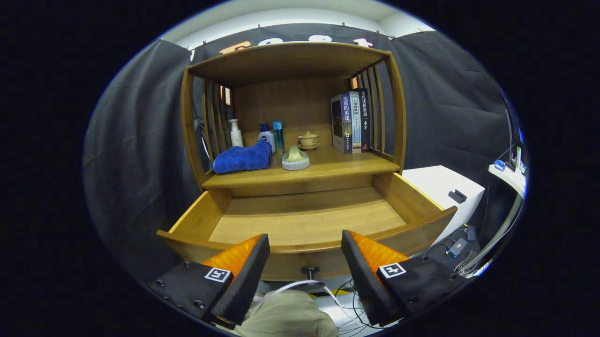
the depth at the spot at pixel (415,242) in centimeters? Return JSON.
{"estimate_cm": 18.8}

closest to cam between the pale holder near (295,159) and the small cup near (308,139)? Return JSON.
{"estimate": "pale holder"}

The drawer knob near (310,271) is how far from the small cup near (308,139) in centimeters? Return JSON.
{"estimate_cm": 52.7}

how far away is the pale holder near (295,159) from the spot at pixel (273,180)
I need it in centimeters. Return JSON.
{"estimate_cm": 9.2}

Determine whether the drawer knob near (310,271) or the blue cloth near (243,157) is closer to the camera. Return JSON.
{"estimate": "drawer knob"}

